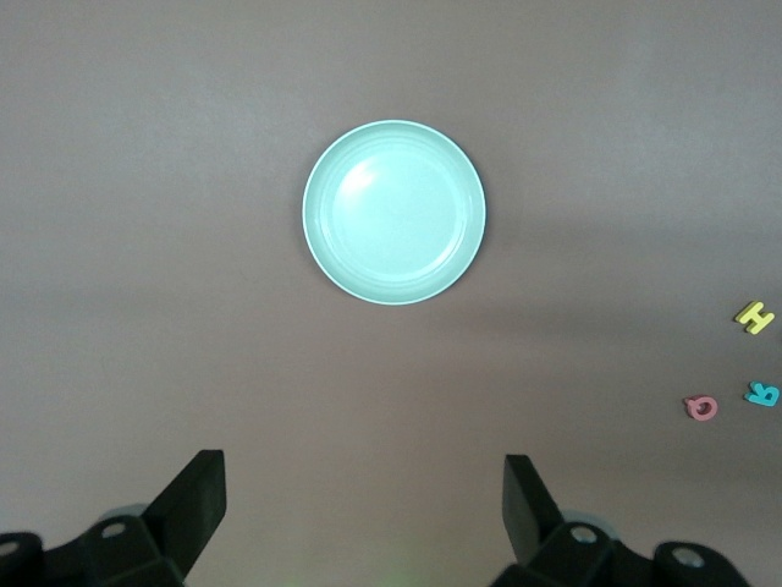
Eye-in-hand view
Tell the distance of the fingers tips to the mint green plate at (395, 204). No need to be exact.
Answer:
41cm
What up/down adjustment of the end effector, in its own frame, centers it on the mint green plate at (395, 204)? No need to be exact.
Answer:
13cm up
